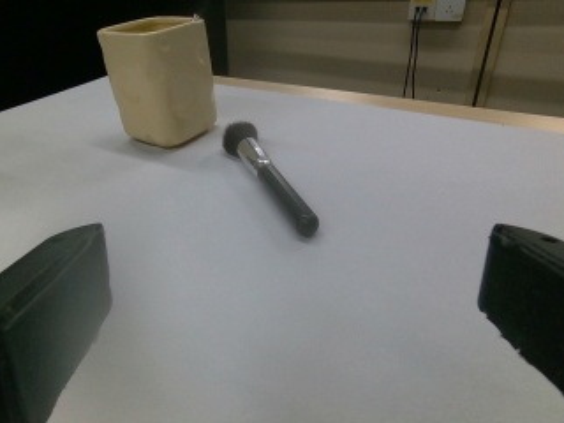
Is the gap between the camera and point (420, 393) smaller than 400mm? yes
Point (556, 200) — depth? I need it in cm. It's about 27.9cm away.
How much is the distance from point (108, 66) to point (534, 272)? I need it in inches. Around 14.8in, point to point.
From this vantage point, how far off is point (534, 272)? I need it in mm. 78mm.
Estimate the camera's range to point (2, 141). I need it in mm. About 419mm from the camera.
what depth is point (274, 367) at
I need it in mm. Depth: 178mm.
